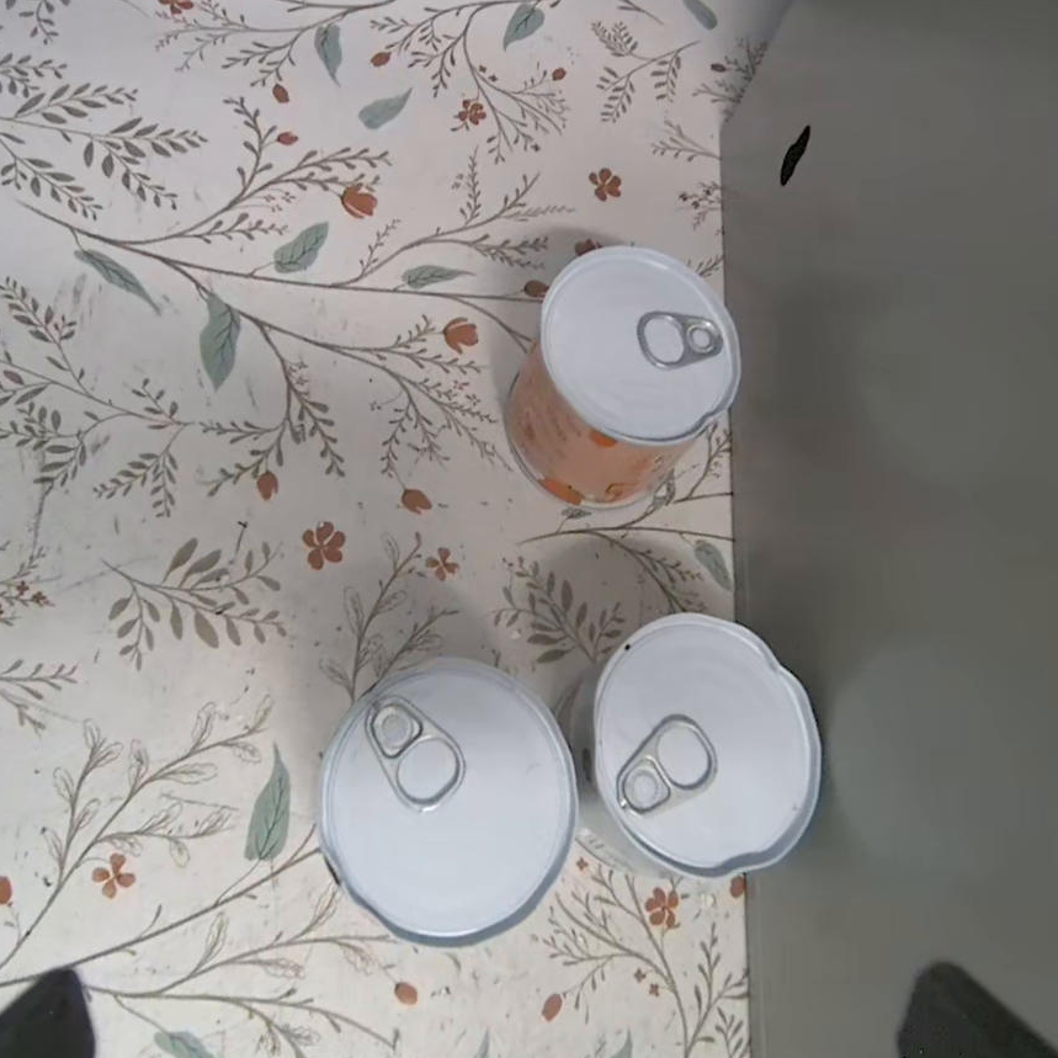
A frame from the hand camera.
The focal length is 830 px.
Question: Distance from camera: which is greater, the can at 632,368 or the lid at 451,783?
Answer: the can

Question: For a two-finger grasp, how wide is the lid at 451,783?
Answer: 7.2 cm

